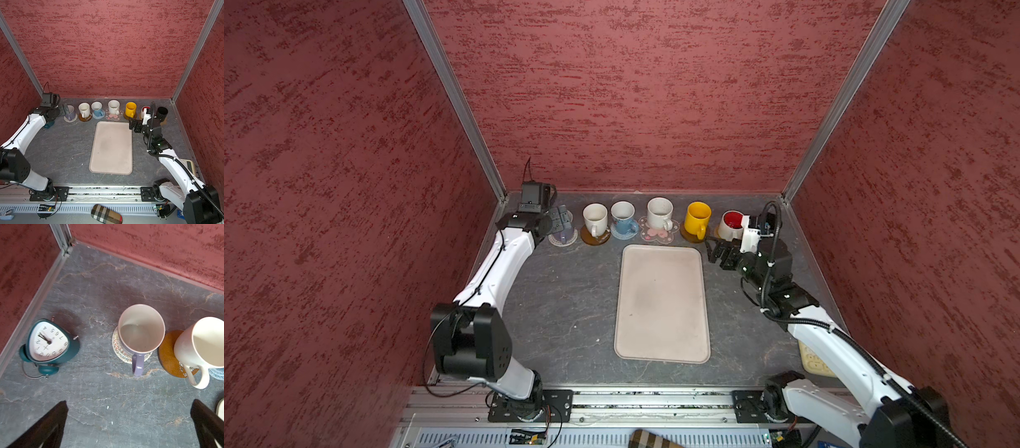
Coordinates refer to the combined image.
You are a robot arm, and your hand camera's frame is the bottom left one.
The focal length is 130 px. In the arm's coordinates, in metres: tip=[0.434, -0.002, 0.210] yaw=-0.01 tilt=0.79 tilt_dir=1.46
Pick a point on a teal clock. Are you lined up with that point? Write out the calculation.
Teal clock: pixel (48, 342)
Where the gripper would land, going straight down: (120, 387)
Gap right in the picture: about -0.144 m
Gap up in the picture: about 0.082 m
Picture right, in the arm's axes = (cos(yaw), sin(yaw)) = (cos(-0.01), sin(-0.01)) = (1.000, -0.010)
Picture up, in the arm's axes = (-sin(yaw), cos(yaw)) = (0.010, 1.000)
Move = gap right * picture right + gap up * picture up = -0.144 * (1.000, -0.010) + 0.082 * (0.010, 1.000) = (-0.143, 0.083) m
Goal = tip + move = (0.434, -0.002) + (-0.143, 0.083) = (0.291, 0.081) m
Distance to move = sqrt((-0.143)^2 + 0.083^2) = 0.165 m
Lined up (within 0.02 m)? 0.165 >= 0.02, so no
